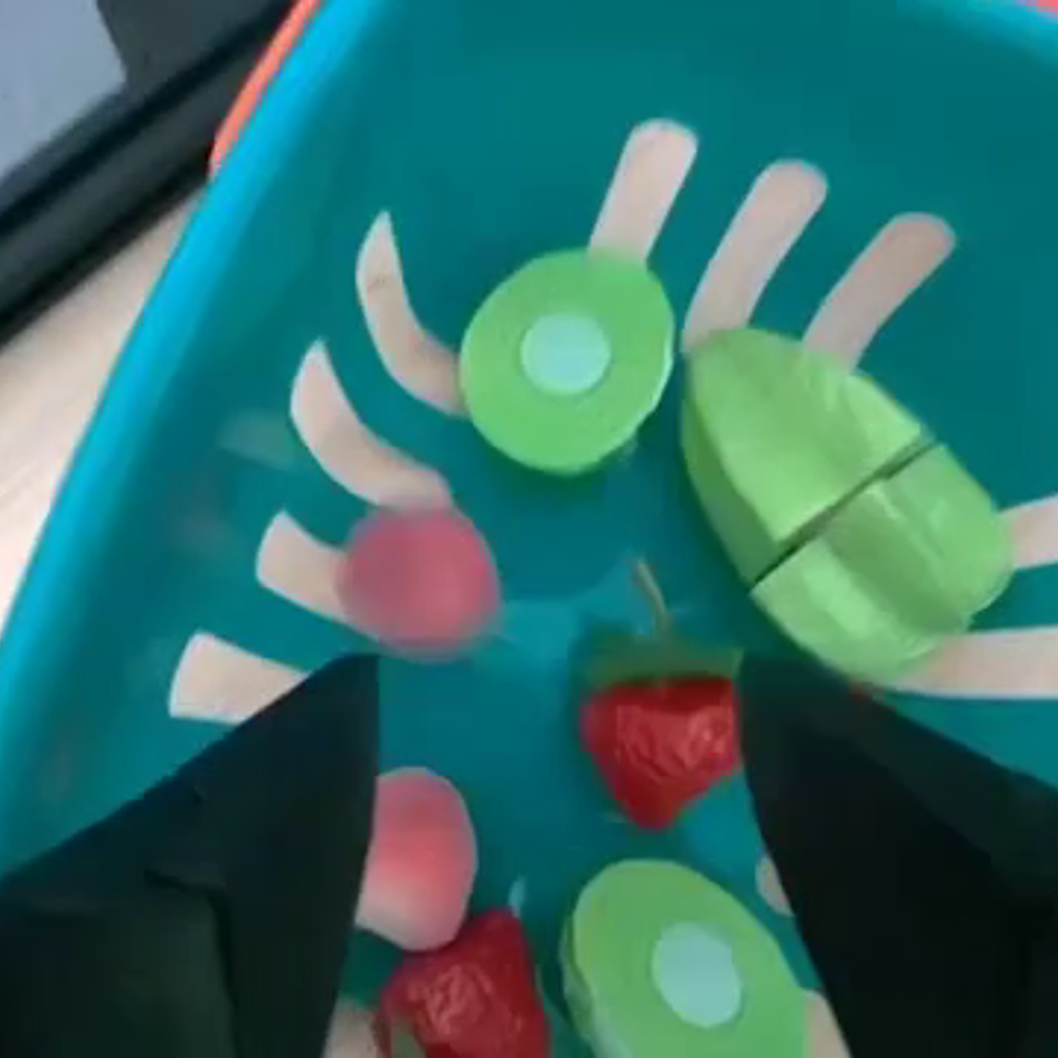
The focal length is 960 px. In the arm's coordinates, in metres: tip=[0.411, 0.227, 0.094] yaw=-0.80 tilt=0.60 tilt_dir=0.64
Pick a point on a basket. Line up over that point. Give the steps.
Basket: pixel (418, 207)
Going straight down, the gripper lands at: (491, 737)
Gap right in the image ≈ -0.018 m
Gap up in the image ≈ 0.088 m
Image right, in the arm's axes = (cos(yaw), sin(yaw)) = (cos(-0.80), sin(-0.80)) = (0.697, -0.717)
Image up, in the arm's axes = (-sin(yaw), cos(yaw)) = (0.717, 0.697)
Move = gap right × image right + gap up × image up = -0.018 × (0.697, -0.717) + 0.088 × (0.717, 0.697) = (0.051, 0.074) m
Target = tip + move = (0.411, 0.227) + (0.051, 0.074) = (0.462, 0.301) m
Length of the move = √(0.051² + 0.074²) = 0.090 m
Already lined up (within 0.02 m)? 0.090 ≥ 0.02, so no
